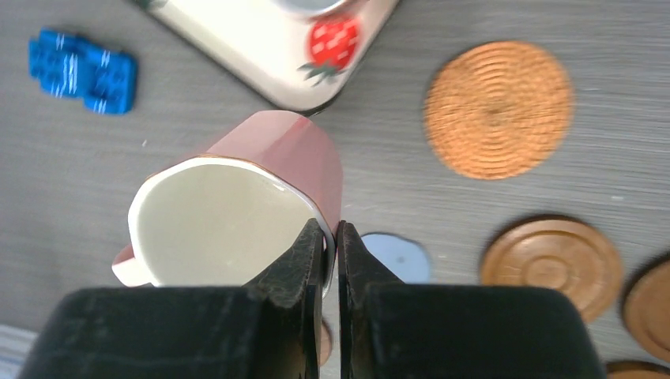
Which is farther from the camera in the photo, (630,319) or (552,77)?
(630,319)

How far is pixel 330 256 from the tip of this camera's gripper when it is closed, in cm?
2.7

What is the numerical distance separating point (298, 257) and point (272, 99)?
0.220m

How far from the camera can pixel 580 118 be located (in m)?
0.261

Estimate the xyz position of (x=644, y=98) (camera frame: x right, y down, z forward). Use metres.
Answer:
(0.226, -0.068, 0.249)

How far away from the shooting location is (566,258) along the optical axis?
286 millimetres

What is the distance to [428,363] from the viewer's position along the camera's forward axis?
0.030 m

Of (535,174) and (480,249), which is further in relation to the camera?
(480,249)

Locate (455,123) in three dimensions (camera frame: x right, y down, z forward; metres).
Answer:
(0.096, -0.054, 0.276)

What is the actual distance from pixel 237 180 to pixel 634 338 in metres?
0.357

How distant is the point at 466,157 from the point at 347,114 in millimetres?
107

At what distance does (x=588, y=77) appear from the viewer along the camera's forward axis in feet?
0.828

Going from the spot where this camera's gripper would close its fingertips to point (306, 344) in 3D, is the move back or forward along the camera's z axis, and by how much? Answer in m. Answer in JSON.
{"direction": "back", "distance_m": 0.088}

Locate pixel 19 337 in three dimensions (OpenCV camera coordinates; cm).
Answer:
(-44.8, 20.7, 47.8)

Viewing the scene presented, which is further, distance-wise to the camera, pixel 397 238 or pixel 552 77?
pixel 397 238

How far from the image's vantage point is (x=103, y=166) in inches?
14.43

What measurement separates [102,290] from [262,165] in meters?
0.086

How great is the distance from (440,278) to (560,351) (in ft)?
1.021

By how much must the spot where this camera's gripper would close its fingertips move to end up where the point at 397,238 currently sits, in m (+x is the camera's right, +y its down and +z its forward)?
(0.060, 0.028, 0.170)

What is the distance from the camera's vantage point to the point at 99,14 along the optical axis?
1.038 ft

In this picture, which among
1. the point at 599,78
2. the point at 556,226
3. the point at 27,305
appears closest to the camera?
the point at 599,78

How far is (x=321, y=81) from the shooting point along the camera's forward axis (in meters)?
0.288

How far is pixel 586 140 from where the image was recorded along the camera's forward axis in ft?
0.869

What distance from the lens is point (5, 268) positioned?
17.59 inches

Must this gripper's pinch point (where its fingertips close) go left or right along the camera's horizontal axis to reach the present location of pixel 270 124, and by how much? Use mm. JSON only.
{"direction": "left", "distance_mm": 28}

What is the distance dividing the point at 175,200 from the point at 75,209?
33.9 centimetres

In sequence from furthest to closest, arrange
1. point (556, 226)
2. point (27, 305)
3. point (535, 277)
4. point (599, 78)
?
point (27, 305)
point (535, 277)
point (556, 226)
point (599, 78)
